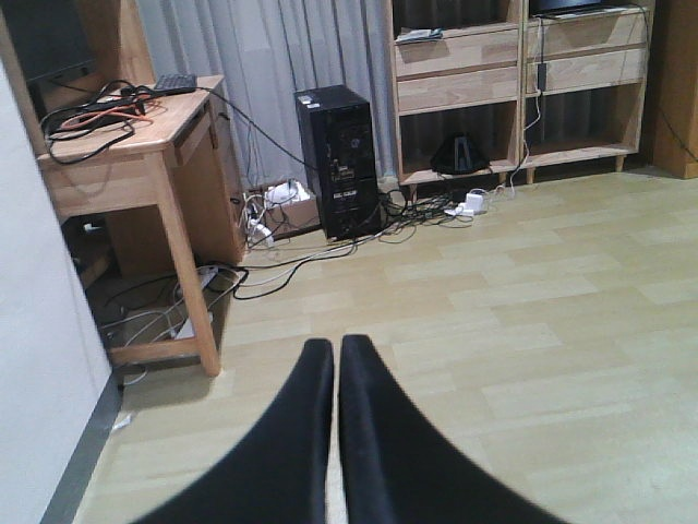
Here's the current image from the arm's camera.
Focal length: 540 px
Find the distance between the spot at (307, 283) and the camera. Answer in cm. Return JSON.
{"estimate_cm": 208.8}

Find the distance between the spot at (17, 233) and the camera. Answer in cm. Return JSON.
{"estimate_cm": 109.9}

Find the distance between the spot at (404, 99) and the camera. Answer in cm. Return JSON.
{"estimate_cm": 247.4}

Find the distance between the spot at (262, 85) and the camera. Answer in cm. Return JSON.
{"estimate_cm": 277.5}

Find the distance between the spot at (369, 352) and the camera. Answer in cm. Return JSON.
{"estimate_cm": 10.8}

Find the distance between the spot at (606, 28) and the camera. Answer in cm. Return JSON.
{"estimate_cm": 240.7}

